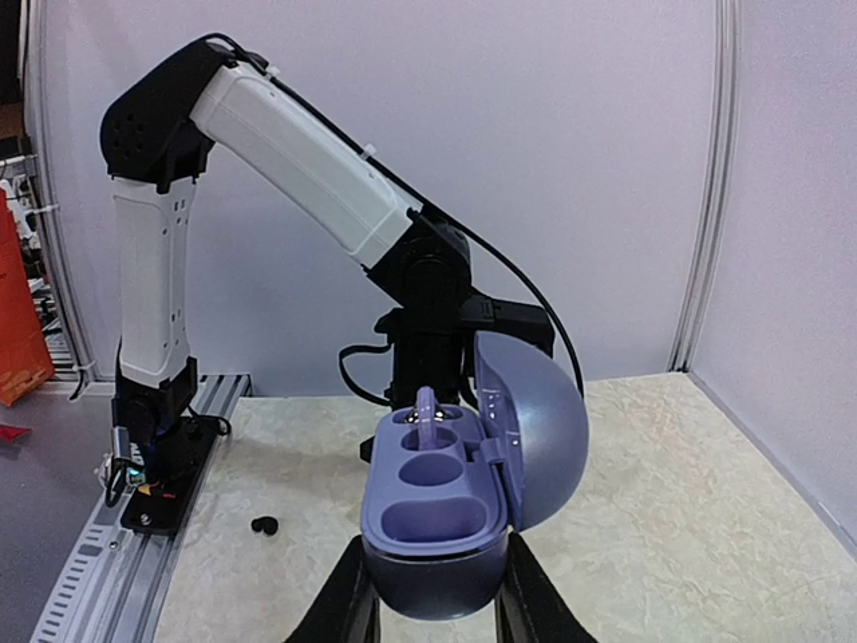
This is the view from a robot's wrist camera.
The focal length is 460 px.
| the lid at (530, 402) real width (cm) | 2 |
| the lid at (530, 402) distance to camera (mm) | 90 |
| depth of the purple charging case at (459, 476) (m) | 0.09 |
